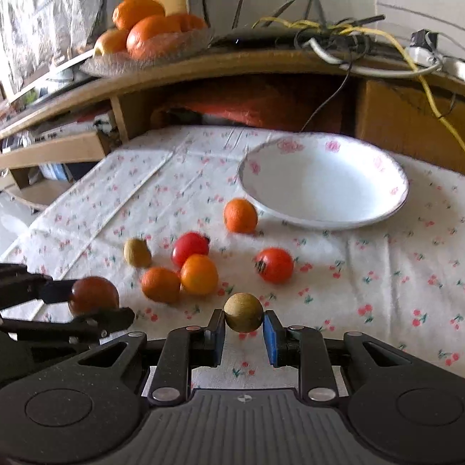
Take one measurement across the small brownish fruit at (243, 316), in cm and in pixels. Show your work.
Real size ≈ 2.3 cm
Edge pixels: (243, 293), (243, 333)
Size in pixels = 333 - 293 = 40 px
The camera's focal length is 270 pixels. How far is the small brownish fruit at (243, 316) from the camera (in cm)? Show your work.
Distance from the camera = focal length × real size / size in pixels = 270 × 2.3 / 40 = 15.5 cm
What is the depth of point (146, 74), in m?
0.309
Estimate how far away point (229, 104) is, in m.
0.399
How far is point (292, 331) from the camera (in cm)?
10.7
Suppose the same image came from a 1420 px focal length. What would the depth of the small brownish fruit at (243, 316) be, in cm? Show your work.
Distance from the camera = focal length × real size / size in pixels = 1420 × 2.3 / 40 = 81.6 cm
